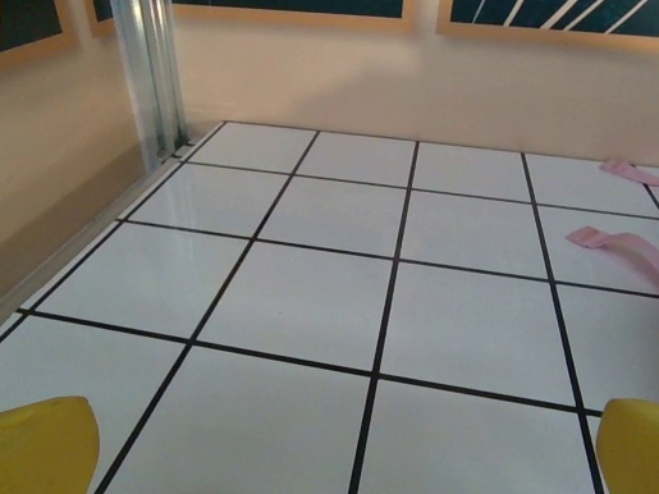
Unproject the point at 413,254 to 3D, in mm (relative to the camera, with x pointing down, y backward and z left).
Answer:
(5, -341, -57)

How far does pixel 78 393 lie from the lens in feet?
0.798

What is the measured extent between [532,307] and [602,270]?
69 millimetres

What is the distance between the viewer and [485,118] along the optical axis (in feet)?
1.534

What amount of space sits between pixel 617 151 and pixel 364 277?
0.982 ft

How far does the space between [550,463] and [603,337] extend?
95 mm

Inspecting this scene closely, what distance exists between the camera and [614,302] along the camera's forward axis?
0.303 m

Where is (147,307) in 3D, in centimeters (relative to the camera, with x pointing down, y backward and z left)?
(3.5, -29.3, 10.4)

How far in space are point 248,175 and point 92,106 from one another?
14.8cm

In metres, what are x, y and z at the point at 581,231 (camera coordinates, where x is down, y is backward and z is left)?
(-0.012, -0.364, -0.184)

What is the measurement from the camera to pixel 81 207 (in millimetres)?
430

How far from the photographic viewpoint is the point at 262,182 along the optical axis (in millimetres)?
420

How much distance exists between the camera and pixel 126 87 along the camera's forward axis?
47.6cm

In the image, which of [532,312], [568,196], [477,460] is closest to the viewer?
[477,460]

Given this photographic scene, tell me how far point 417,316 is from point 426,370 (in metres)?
0.040

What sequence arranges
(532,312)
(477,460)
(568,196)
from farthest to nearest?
(568,196), (532,312), (477,460)

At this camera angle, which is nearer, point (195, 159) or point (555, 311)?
point (555, 311)

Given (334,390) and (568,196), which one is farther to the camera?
(568,196)

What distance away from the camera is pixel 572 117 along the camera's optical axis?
449 mm

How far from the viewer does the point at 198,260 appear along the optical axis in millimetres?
330

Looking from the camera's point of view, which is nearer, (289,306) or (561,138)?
(289,306)

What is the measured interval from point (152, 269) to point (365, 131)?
26.4 cm

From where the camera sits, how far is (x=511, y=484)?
0.682 feet
